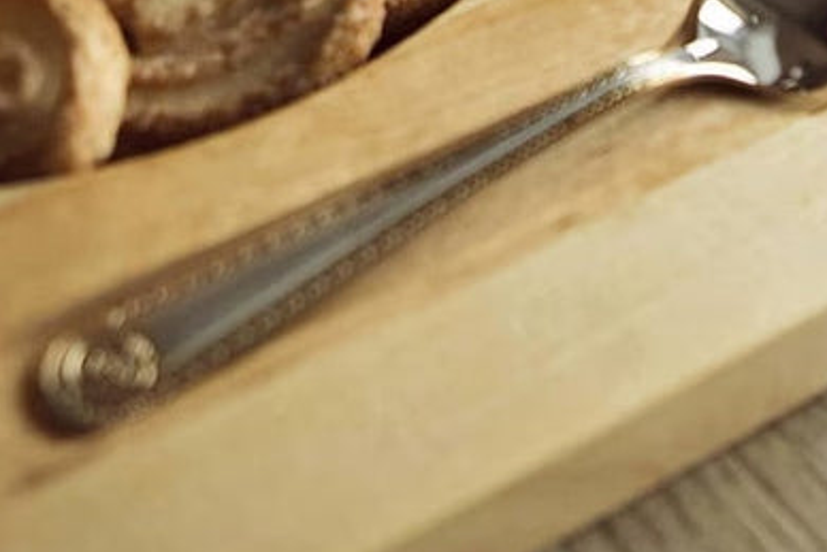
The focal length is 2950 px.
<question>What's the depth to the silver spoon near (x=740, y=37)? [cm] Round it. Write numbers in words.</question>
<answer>Thirty-eight centimetres.</answer>
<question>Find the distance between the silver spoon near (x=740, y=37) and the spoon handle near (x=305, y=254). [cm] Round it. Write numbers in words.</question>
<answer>Seven centimetres.</answer>
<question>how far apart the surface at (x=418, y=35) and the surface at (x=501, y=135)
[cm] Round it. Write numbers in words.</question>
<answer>Two centimetres.</answer>
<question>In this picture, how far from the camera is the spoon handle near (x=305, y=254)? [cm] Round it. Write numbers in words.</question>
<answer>Thirty-five centimetres.</answer>
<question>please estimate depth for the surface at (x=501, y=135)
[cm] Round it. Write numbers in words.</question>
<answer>Thirty-seven centimetres.</answer>
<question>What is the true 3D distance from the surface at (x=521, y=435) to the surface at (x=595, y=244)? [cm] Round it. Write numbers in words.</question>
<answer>Three centimetres.</answer>
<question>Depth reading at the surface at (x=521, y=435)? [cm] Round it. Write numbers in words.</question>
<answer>Thirty-four centimetres.</answer>
